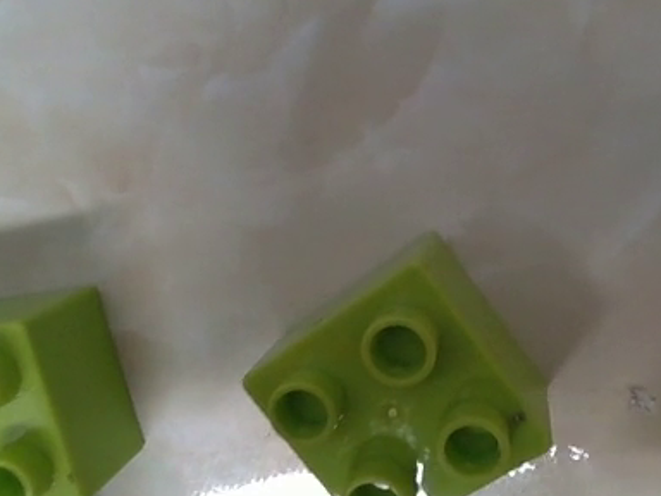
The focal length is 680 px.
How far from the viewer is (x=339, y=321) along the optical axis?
3.60 inches

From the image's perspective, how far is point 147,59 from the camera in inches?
4.28

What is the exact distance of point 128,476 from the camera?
128mm

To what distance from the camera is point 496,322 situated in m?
0.101

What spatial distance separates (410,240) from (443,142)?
0.62 inches

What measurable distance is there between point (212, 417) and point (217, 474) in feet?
0.037

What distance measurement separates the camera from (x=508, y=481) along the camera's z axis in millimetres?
109

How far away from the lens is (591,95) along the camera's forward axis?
93 mm

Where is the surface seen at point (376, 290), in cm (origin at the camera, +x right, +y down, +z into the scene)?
(0.6, 0.6, 8.9)

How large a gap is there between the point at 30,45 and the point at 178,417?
66mm

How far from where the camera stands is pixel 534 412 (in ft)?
0.290

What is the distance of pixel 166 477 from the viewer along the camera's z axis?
0.126m

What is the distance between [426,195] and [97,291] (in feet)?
0.195

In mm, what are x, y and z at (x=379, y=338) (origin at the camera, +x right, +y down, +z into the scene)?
(7, 12, 89)

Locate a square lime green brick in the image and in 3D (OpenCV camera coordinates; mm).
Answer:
(400, 384), at (9, 18, 87)
